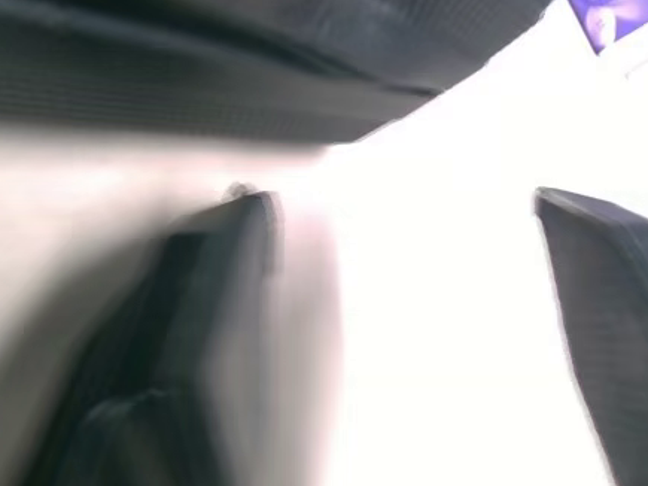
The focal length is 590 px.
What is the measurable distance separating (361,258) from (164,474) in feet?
0.28

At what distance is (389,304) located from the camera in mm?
143

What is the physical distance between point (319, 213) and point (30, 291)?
67mm

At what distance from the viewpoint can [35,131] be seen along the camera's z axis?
0.288 ft

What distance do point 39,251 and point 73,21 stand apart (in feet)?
0.11

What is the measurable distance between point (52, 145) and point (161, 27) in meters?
0.03

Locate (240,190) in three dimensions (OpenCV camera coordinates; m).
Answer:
(-0.016, -0.010, 0.114)

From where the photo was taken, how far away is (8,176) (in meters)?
0.08

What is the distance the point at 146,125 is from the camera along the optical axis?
0.317 feet

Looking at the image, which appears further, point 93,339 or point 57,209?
point 57,209

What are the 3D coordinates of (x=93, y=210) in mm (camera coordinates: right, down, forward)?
(-35, -5, 91)

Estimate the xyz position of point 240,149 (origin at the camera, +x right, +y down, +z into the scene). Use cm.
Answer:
(-1.7, -1.9, 11.8)

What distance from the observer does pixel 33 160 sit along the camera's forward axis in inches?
3.42

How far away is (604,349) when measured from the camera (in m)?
0.07

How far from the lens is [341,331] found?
0.413 feet

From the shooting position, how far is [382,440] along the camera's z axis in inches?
4.81

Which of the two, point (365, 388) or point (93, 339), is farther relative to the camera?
point (365, 388)

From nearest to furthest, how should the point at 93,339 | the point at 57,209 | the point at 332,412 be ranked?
the point at 93,339
the point at 57,209
the point at 332,412

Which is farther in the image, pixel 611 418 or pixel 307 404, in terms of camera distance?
pixel 307 404

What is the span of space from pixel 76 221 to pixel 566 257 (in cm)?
7.3

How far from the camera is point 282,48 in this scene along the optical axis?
0.292 ft

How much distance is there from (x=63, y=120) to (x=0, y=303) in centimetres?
2.7

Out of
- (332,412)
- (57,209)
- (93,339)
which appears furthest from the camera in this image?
(332,412)
